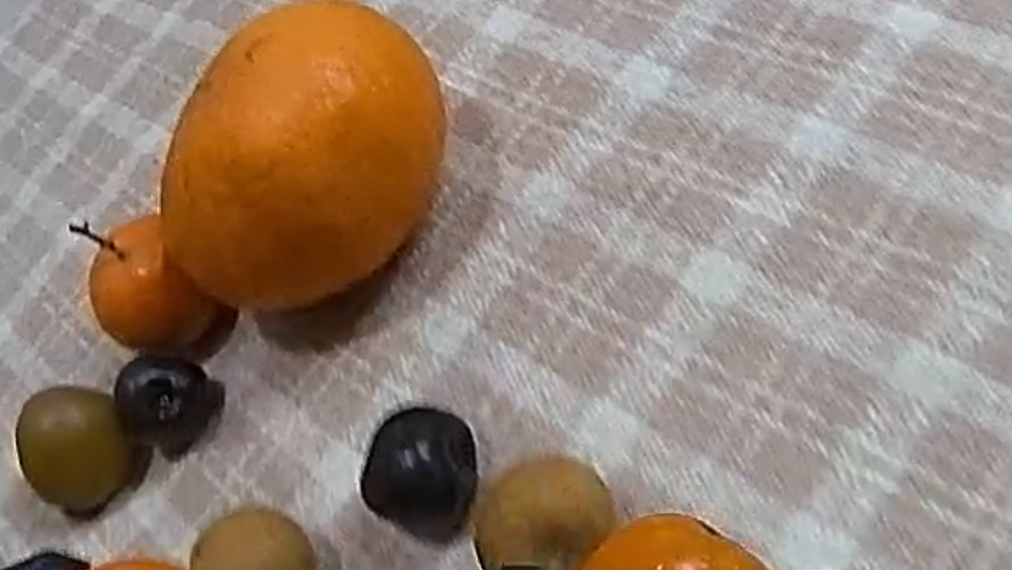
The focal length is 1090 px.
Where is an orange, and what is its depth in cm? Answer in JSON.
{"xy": [306, 149], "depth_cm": 21.3}
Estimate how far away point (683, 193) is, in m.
0.237
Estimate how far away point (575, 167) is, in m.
0.250
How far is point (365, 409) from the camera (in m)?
0.240
